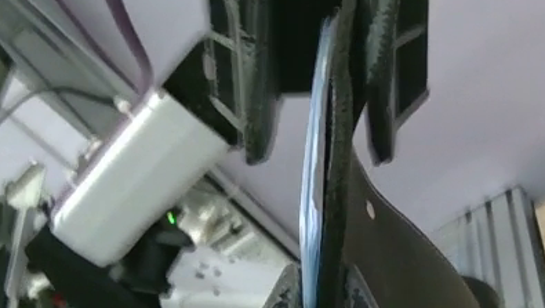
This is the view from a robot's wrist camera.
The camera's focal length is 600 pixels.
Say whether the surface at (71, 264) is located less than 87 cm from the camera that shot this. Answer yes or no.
yes
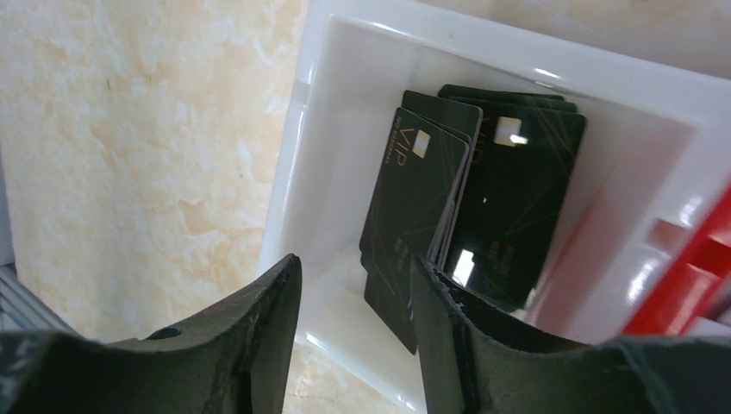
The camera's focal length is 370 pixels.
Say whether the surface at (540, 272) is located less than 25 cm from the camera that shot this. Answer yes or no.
yes
